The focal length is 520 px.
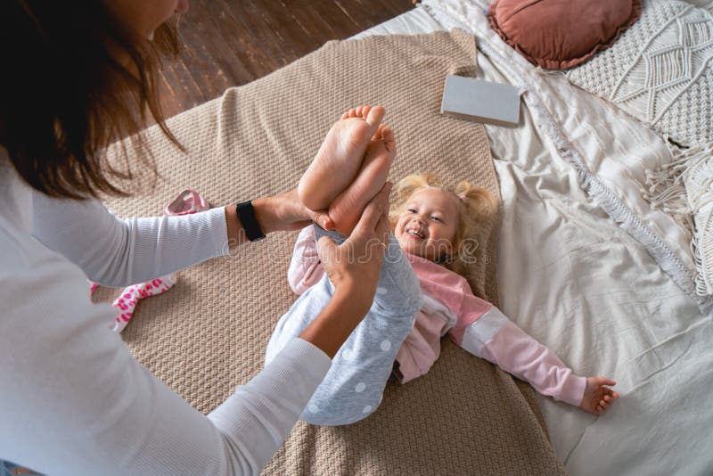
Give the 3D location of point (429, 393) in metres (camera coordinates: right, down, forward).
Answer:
(0.14, 0.30, 1.02)

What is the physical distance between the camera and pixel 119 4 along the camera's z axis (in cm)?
49

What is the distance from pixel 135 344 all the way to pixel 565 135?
1208 mm

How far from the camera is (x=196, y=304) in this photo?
3.68ft

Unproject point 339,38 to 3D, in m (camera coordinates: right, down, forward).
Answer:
(-0.07, -0.83, 2.18)

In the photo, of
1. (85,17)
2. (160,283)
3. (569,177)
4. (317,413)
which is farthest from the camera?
(569,177)

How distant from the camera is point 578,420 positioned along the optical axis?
1.03m

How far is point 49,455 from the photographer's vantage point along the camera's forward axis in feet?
1.57

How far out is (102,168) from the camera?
613mm

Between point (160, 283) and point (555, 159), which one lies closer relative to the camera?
point (160, 283)

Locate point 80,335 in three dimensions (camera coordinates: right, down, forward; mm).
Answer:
(-267, 94, 504)

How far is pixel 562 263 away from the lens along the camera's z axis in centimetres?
121

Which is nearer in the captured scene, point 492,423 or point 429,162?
point 492,423

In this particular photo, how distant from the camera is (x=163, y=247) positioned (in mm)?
902

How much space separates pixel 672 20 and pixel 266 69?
1398 mm

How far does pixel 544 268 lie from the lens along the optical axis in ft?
3.98

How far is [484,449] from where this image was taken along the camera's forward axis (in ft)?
3.19

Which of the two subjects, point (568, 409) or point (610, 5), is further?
point (610, 5)

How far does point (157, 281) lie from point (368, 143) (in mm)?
566

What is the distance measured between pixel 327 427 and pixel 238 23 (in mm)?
1868

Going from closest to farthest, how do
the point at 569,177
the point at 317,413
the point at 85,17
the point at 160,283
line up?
1. the point at 85,17
2. the point at 317,413
3. the point at 160,283
4. the point at 569,177

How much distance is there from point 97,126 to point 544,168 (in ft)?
3.86

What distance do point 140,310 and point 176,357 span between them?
5.5 inches
